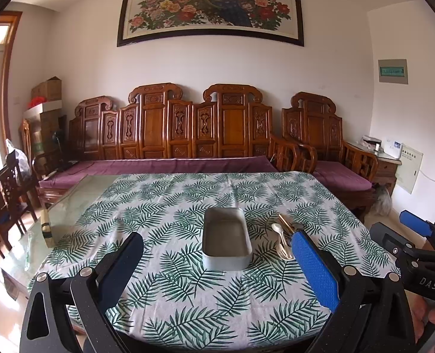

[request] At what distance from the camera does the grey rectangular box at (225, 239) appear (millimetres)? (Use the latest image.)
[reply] about 509 mm
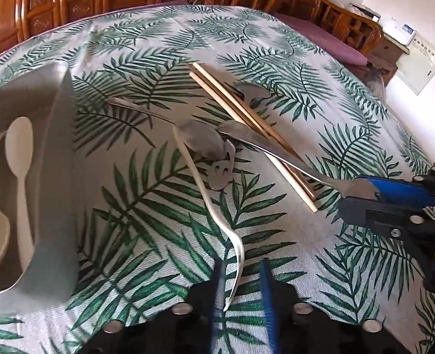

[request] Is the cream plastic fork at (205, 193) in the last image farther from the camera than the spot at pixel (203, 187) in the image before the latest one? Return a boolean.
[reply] false
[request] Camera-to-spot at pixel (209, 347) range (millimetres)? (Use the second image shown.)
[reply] about 59 mm
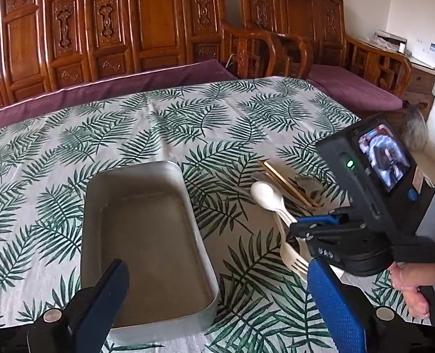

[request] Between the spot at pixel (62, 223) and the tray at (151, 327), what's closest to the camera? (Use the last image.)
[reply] the tray at (151, 327)
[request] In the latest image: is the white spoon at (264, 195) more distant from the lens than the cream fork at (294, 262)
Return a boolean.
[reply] true
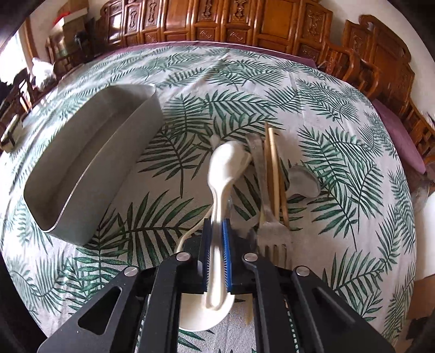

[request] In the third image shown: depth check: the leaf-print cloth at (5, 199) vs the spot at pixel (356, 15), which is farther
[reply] the spot at pixel (356, 15)
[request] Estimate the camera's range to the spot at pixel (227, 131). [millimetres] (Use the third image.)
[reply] about 504 mm
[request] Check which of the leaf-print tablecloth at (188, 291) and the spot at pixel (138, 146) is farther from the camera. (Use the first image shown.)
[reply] the spot at pixel (138, 146)
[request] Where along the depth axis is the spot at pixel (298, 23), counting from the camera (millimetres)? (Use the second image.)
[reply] about 938 mm
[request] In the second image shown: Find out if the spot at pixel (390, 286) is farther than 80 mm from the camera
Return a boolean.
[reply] true
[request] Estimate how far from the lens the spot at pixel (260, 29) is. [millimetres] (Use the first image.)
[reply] about 1242 mm
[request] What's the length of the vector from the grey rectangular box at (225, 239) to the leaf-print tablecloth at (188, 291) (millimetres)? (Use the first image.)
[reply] about 199 mm
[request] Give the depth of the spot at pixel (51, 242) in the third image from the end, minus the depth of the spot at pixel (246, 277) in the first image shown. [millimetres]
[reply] -299 mm
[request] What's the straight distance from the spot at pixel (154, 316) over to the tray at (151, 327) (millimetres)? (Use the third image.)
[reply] about 51 mm
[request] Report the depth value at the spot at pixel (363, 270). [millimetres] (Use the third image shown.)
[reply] about 156 mm
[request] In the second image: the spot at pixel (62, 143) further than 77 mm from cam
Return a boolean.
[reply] true
